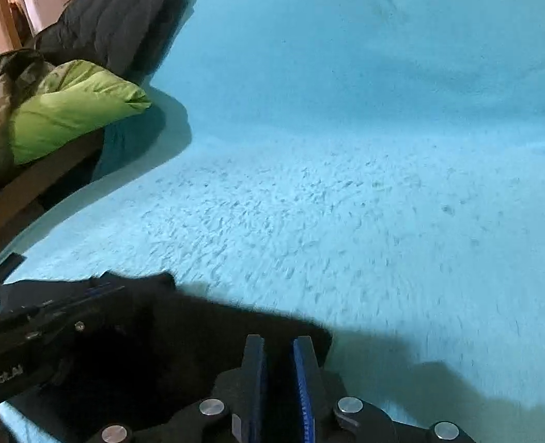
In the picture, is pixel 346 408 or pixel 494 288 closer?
pixel 346 408

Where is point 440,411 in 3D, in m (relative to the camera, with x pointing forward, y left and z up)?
(0.132, -0.093, -0.101)

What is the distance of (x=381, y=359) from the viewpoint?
170 mm

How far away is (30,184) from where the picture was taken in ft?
1.834

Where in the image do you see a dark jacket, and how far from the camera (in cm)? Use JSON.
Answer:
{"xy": [109, 20], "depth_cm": 58.2}

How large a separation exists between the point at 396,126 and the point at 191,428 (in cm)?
53.1

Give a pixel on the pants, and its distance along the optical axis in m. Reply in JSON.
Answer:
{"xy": [172, 336], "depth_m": 0.188}

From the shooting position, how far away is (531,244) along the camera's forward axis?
0.213m

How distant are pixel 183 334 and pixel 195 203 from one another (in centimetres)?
23.9

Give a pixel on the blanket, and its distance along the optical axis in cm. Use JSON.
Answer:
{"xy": [368, 166], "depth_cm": 39.3}

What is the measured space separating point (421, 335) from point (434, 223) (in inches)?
5.05

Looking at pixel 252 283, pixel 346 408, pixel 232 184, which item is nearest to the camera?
pixel 346 408

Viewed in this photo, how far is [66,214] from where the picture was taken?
0.541m

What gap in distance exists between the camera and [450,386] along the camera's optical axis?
14.2 centimetres

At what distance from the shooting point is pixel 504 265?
20.4 cm

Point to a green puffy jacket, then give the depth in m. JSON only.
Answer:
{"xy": [74, 113], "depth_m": 0.534}

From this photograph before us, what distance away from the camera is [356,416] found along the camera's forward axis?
0.067 m

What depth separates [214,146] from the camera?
633mm

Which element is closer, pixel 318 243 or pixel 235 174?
pixel 318 243

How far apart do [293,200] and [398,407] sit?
0.807 ft

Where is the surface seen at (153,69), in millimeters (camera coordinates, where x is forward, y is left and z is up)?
(644, 274, 362)
